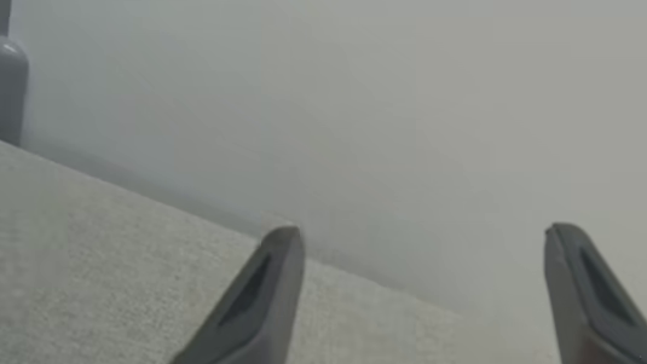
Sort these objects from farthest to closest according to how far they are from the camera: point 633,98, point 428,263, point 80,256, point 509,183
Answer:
1. point 428,263
2. point 509,183
3. point 633,98
4. point 80,256

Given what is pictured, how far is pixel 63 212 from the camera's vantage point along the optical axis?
30.6 centimetres

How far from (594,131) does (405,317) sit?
0.309m

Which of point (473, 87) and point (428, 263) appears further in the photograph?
point (428, 263)

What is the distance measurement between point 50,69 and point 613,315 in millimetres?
612

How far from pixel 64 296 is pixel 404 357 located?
16.4cm

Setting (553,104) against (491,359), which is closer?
(491,359)

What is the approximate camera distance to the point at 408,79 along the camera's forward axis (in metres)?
0.538

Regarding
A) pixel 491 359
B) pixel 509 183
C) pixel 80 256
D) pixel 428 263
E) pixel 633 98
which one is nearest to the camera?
pixel 80 256

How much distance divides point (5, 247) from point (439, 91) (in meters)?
0.374

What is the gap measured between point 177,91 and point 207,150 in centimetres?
6.7

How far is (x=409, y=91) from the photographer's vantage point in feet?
1.789

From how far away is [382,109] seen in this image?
0.561 m

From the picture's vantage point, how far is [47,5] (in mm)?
562

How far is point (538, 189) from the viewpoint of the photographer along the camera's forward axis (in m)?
0.582

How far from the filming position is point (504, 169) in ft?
1.887

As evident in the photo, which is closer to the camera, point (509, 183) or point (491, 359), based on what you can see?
point (491, 359)

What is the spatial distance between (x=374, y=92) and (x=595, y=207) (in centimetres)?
25.8

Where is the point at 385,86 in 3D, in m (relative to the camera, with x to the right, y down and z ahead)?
(0.057, -0.088, 0.547)

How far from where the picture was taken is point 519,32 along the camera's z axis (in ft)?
1.622

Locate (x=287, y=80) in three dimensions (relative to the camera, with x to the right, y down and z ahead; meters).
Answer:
(-0.032, -0.094, 0.562)

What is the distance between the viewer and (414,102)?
550mm

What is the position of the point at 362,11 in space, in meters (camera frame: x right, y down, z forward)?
(0.033, -0.145, 0.510)
